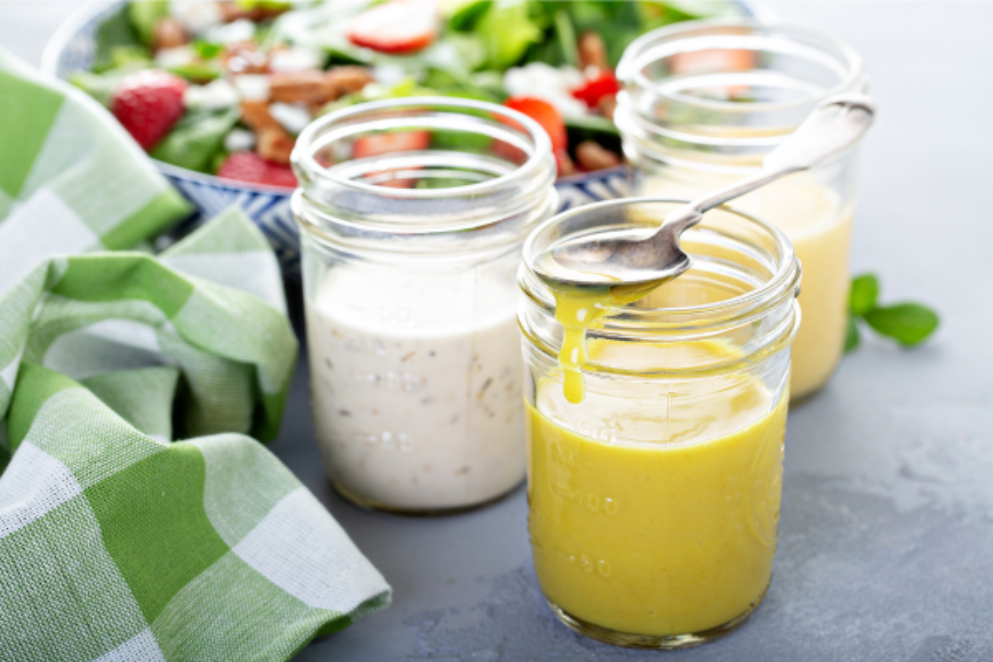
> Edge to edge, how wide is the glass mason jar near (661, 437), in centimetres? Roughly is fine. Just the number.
6
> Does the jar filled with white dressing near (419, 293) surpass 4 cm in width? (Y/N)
Y
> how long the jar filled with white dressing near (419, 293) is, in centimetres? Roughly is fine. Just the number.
12
